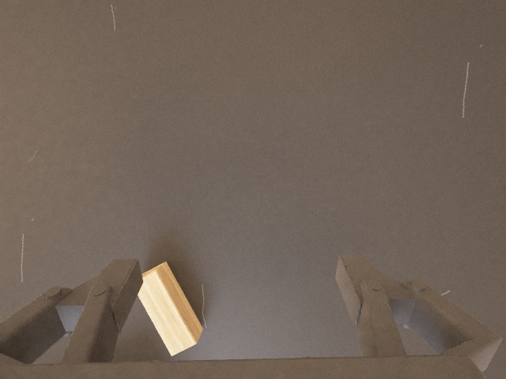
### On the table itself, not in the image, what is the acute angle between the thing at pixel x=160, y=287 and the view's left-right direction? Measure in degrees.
61 deg

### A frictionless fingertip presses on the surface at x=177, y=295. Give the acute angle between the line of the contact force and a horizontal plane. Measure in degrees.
0 deg

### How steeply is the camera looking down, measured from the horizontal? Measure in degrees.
86 deg

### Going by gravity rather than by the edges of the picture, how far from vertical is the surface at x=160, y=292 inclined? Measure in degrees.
89 deg

